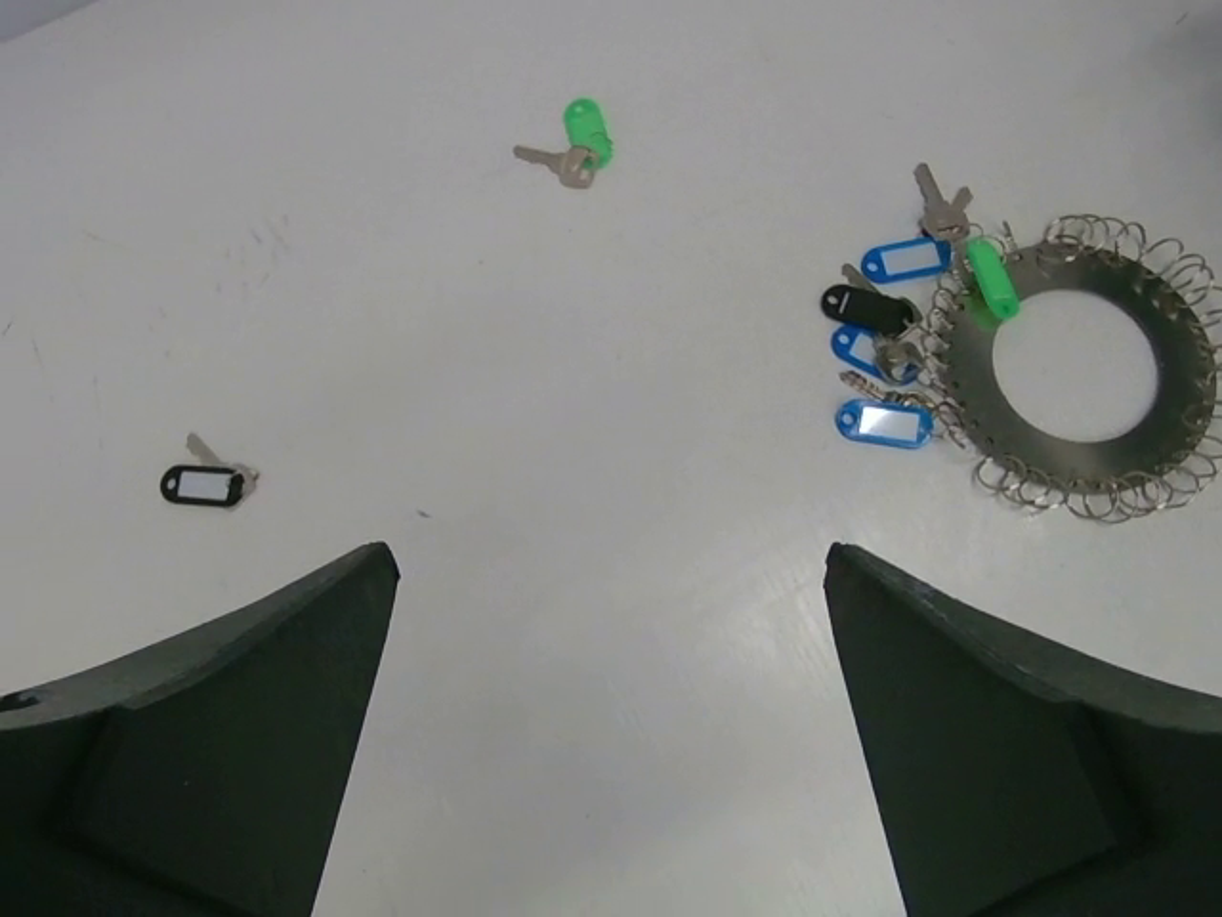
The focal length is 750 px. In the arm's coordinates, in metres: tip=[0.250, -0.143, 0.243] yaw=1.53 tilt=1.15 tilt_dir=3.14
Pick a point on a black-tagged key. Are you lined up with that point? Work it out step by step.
Black-tagged key: pixel (881, 314)
Spot straight below the gripper: (653, 624)
Offset right in the picture ~ 0.124 m
Offset up in the picture ~ 0.162 m
Picture right, in the arm's axes = (cos(yaw), sin(yaw)) = (cos(1.53), sin(1.53)) = (0.041, 0.999)
Picture up, in the arm's axes = (-sin(yaw), cos(yaw)) = (-0.999, 0.041)
Move = offset right * picture right + offset up * picture up = 0.124 * (0.041, 0.999) + 0.162 * (-0.999, 0.041) = (-0.157, 0.131) m
New position = tip + move = (0.250, -0.143) + (-0.157, 0.131) = (0.093, -0.012) m
Distance to move = sqrt((-0.157)**2 + 0.131**2) = 0.204 m
Lined up (within 0.02 m)? 0.204 >= 0.02, so no
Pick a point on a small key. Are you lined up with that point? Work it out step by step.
Small key: pixel (569, 167)
Spot straight below the gripper: (653, 624)
Offset right in the picture ~ -0.045 m
Offset up in the picture ~ 0.262 m
Picture right, in the arm's axes = (cos(yaw), sin(yaw)) = (cos(1.53), sin(1.53)) = (0.041, 0.999)
Picture up, in the arm's axes = (-sin(yaw), cos(yaw)) = (-0.999, 0.041)
Move = offset right * picture right + offset up * picture up = -0.045 * (0.041, 0.999) + 0.262 * (-0.999, 0.041) = (-0.264, -0.034) m
New position = tip + move = (0.250, -0.143) + (-0.264, -0.034) = (-0.014, -0.177) m
Distance to move = sqrt((-0.264)**2 + (-0.034)**2) = 0.266 m
Lined up (within 0.02 m)? 0.266 >= 0.02, so no
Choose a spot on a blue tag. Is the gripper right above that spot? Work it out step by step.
Blue tag: pixel (863, 421)
Spot straight below the gripper: (653, 624)
Offset right in the picture ~ 0.111 m
Offset up in the picture ~ 0.103 m
Picture right, in the arm's axes = (cos(yaw), sin(yaw)) = (cos(1.53), sin(1.53)) = (0.041, 0.999)
Picture up, in the arm's axes = (-sin(yaw), cos(yaw)) = (-0.999, 0.041)
Move = offset right * picture right + offset up * picture up = 0.111 * (0.041, 0.999) + 0.103 * (-0.999, 0.041) = (-0.098, 0.115) m
New position = tip + move = (0.250, -0.143) + (-0.098, 0.115) = (0.152, -0.028) m
Distance to move = sqrt((-0.098)**2 + 0.115**2) = 0.151 m
Lined up (within 0.02 m)? 0.151 >= 0.02, so no
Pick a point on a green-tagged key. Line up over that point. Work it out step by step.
Green-tagged key: pixel (990, 272)
Spot straight below the gripper: (653, 624)
Offset right in the picture ~ 0.181 m
Offset up in the picture ~ 0.180 m
Picture right, in the arm's axes = (cos(yaw), sin(yaw)) = (cos(1.53), sin(1.53)) = (0.041, 0.999)
Picture up, in the arm's axes = (-sin(yaw), cos(yaw)) = (-0.999, 0.041)
Move = offset right * picture right + offset up * picture up = 0.181 * (0.041, 0.999) + 0.180 * (-0.999, 0.041) = (-0.172, 0.188) m
New position = tip + move = (0.250, -0.143) + (-0.172, 0.188) = (0.078, 0.045) m
Distance to move = sqrt((-0.172)**2 + 0.188**2) = 0.255 m
Lined up before the move (within 0.02 m)? 0.255 >= 0.02, so no
